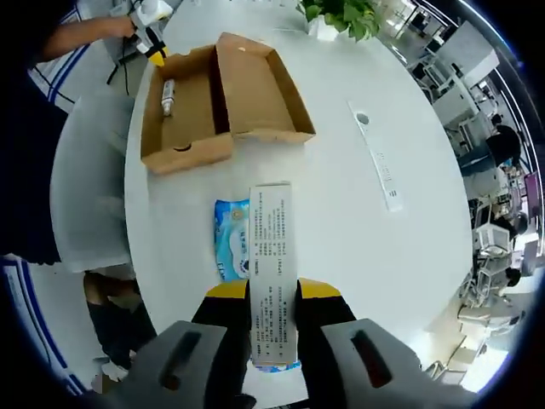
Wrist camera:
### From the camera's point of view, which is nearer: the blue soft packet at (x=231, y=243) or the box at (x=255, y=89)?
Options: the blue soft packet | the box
the blue soft packet

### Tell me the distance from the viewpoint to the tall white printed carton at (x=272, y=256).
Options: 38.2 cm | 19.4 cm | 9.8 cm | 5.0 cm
9.8 cm

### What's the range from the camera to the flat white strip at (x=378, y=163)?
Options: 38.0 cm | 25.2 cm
38.0 cm

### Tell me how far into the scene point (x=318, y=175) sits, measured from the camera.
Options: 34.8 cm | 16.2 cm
34.8 cm

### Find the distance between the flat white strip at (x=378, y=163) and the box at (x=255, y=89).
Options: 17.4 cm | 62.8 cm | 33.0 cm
33.0 cm

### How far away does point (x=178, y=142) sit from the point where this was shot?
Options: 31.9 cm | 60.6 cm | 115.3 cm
31.9 cm

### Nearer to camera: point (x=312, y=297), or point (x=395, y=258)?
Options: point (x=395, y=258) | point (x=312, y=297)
point (x=312, y=297)

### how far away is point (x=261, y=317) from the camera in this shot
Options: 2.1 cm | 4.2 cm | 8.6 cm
8.6 cm

